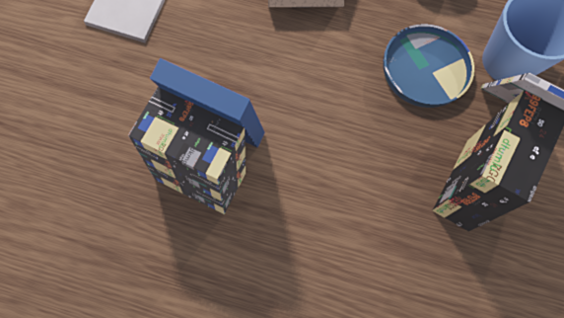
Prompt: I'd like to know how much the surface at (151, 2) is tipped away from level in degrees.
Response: ~0 degrees.

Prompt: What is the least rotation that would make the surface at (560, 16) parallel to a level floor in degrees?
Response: ~82 degrees.

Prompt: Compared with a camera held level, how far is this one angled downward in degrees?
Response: ~72 degrees.

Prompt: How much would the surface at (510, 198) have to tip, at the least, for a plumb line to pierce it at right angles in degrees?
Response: ~89 degrees.

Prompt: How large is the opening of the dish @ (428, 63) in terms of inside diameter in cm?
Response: ~9 cm.

